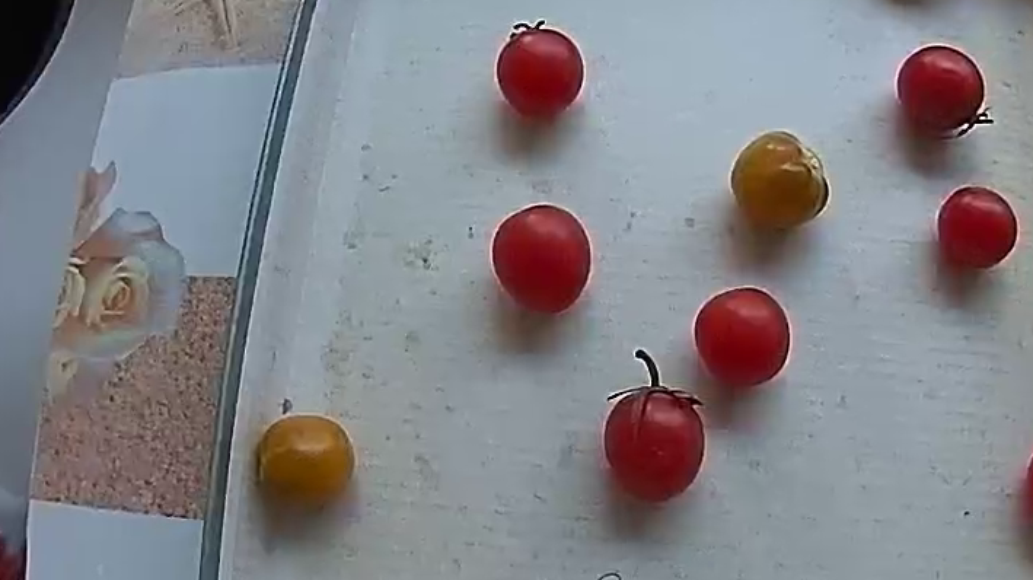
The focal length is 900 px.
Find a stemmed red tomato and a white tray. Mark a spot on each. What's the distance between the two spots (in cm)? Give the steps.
Stemmed red tomato: at (656, 439), depth: about 18.9 cm
White tray: at (851, 519), depth: about 20.2 cm
Gap in the image plane: about 5.1 cm
Depth gap = 20.2 - 18.9 = 1.3 cm
Straight-line distance = sqrt(gap in the image plane^2 + depth gap^2) = sqrt(5.1^2 + 1.3^2) = 5.3 cm
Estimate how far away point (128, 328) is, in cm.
22.0
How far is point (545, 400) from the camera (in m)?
0.21
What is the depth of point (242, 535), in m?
0.19
